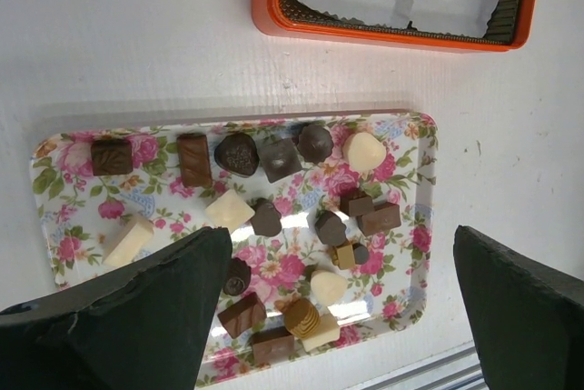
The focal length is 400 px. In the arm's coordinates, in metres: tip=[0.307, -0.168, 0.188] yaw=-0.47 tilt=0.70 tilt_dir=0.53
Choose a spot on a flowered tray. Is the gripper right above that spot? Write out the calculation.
Flowered tray: at (86, 204)
Spot straight below the gripper: (252, 150)
Error right in the picture ≈ -0.110 m
Error up in the picture ≈ -0.030 m
Picture right, in the arm's axes = (cos(yaw), sin(yaw)) = (cos(-0.47), sin(-0.47)) = (0.892, -0.453)
Picture up, in the arm's axes = (-sin(yaw), cos(yaw)) = (0.453, 0.892)
Move = error right * picture right + error up * picture up = -0.110 * (0.892, -0.453) + (-0.030) * (0.453, 0.892) = (-0.112, 0.023) m
Goal = tip + move = (0.307, -0.168) + (-0.112, 0.023) = (0.195, -0.145) m
Length of the move = sqrt((-0.112)^2 + 0.023^2) = 0.114 m
Lined up (within 0.02 m)? 0.114 >= 0.02, so no
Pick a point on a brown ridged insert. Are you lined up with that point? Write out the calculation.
Brown ridged insert: at (501, 25)
Spot straight below the gripper: (252, 150)
Error right in the picture ≈ 0.202 m
Error up in the picture ≈ 0.090 m
Picture right, in the arm's axes = (cos(yaw), sin(yaw)) = (cos(-0.47), sin(-0.47)) = (0.892, -0.453)
Picture up, in the arm's axes = (-sin(yaw), cos(yaw)) = (0.453, 0.892)
Move = error right * picture right + error up * picture up = 0.202 * (0.892, -0.453) + 0.090 * (0.453, 0.892) = (0.221, -0.011) m
Goal = tip + move = (0.307, -0.168) + (0.221, -0.011) = (0.528, -0.179) m
Length of the move = sqrt(0.221^2 + (-0.011)^2) = 0.221 m
Lined up (within 0.02 m)? 0.221 >= 0.02, so no
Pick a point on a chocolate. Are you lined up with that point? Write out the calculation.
Chocolate: at (111, 151)
Spot straight below the gripper: (252, 150)
Error right in the picture ≈ -0.089 m
Error up in the picture ≈ 0.007 m
Picture right, in the arm's axes = (cos(yaw), sin(yaw)) = (cos(-0.47), sin(-0.47)) = (0.892, -0.453)
Picture up, in the arm's axes = (-sin(yaw), cos(yaw)) = (0.453, 0.892)
Move = error right * picture right + error up * picture up = -0.089 * (0.892, -0.453) + 0.007 * (0.453, 0.892) = (-0.076, 0.047) m
Goal = tip + move = (0.307, -0.168) + (-0.076, 0.047) = (0.231, -0.121) m
Length of the move = sqrt((-0.076)^2 + 0.047^2) = 0.089 m
Lined up (within 0.02 m)? 0.089 >= 0.02, so no
